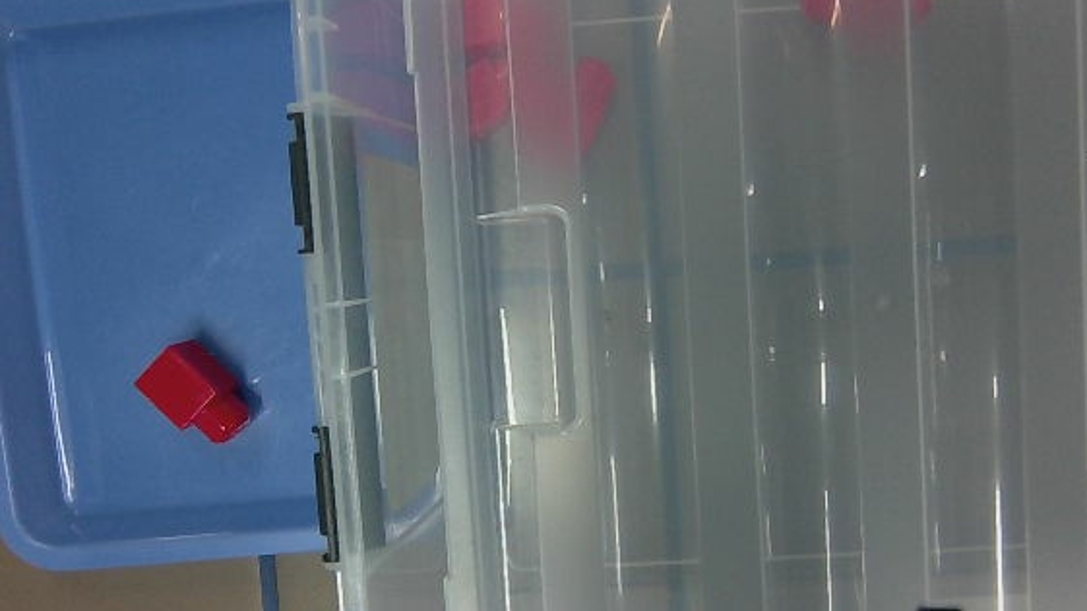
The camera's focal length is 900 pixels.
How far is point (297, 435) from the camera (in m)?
0.517
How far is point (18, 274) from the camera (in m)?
0.510
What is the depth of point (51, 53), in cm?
50.4
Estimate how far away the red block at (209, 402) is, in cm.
48.3
